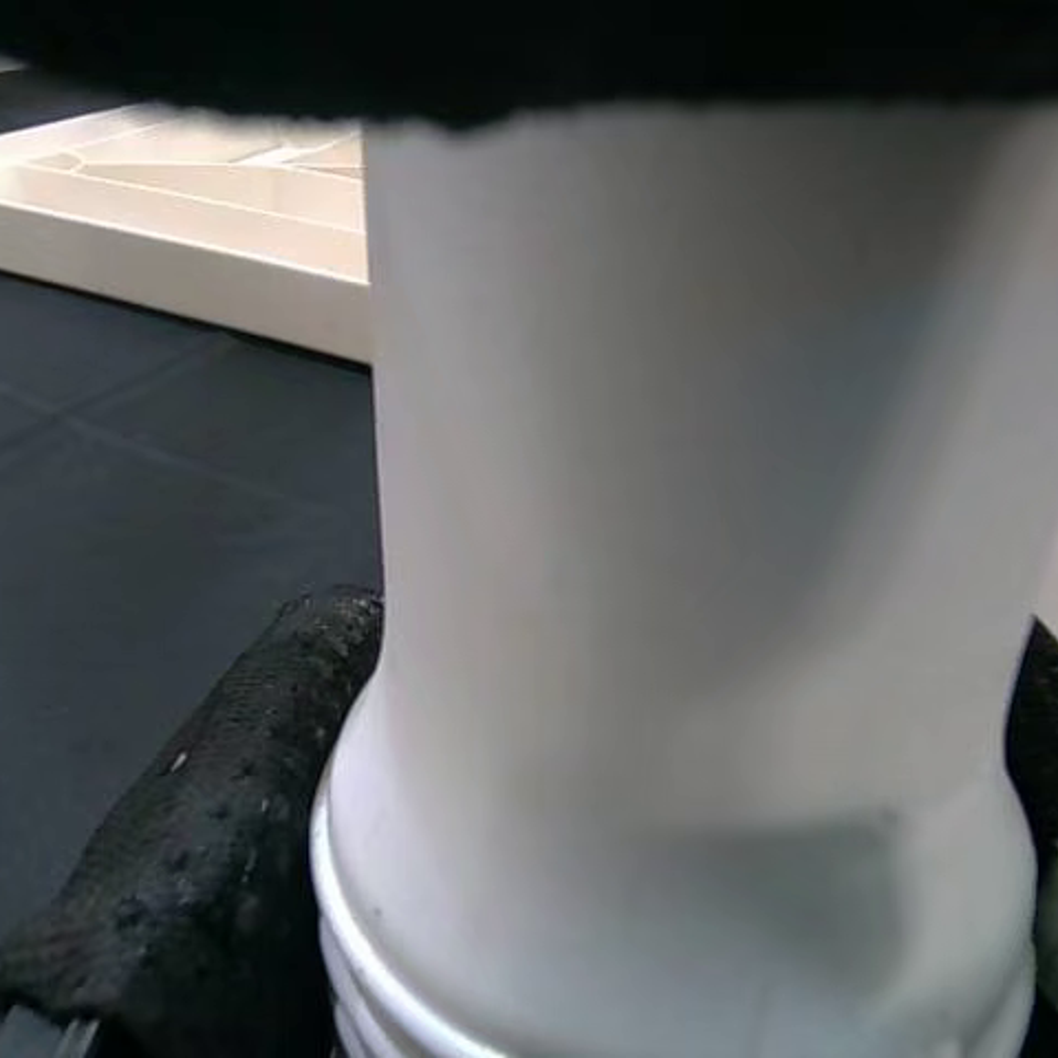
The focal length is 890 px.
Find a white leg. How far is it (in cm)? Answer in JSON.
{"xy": [737, 380], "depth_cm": 5.0}
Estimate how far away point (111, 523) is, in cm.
27.4
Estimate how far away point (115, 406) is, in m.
0.331
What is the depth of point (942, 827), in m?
0.062
